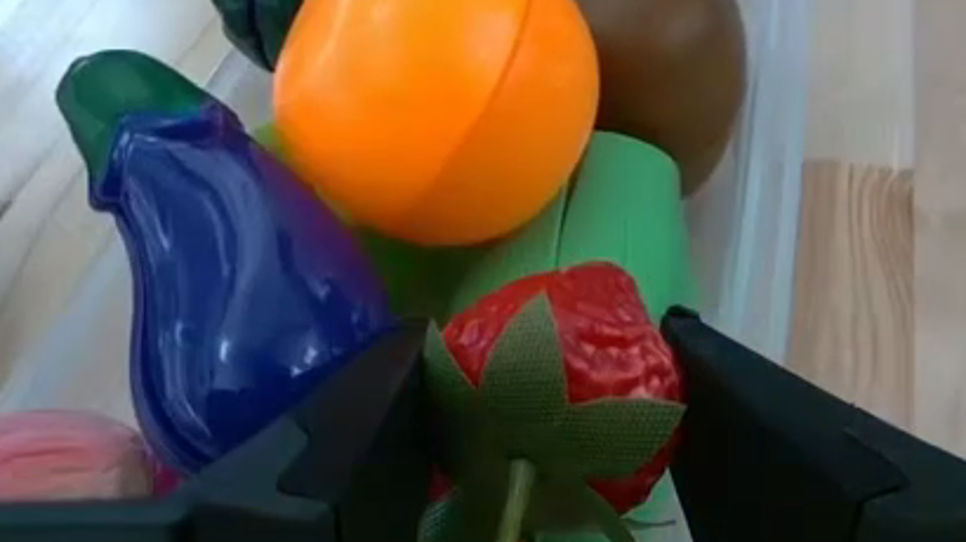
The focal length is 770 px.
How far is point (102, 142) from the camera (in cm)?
10.7
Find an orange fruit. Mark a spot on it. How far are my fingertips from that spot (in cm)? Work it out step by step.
Where the fingertips would meet: pixel (542, 352), depth: about 11.0 cm
Orange fruit: pixel (434, 74), depth: about 10.7 cm
Ahead = object depth - fingertip depth = 10.7 - 11.0 = -0.3 cm
Right of the fingertips: about -1.5 cm
Down from the fingertips: about -3.9 cm
Straight-line distance = sqrt(ahead^2 + right^2 + down^2) = sqrt((-0.3)^2 + (-1.5)^2 + (-3.9)^2) = 4.2 cm
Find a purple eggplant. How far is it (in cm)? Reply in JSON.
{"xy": [232, 279], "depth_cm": 9.8}
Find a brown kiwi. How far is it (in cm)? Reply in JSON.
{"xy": [656, 22], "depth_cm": 14.2}
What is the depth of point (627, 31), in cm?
14.1
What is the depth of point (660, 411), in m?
0.084
